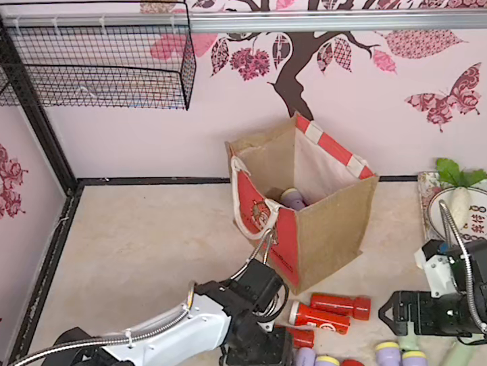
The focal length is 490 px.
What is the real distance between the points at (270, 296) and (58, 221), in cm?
71.7
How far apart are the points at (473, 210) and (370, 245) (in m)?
0.271
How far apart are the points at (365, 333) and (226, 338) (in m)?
0.407
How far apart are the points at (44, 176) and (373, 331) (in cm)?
84.7
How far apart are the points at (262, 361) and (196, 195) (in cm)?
54.3
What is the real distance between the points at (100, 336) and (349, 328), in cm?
56.8
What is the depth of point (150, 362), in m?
0.499
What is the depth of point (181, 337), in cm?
55.8
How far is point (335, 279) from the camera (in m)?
1.053
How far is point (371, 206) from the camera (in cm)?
97.2
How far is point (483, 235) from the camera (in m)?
1.114
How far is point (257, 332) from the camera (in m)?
0.754
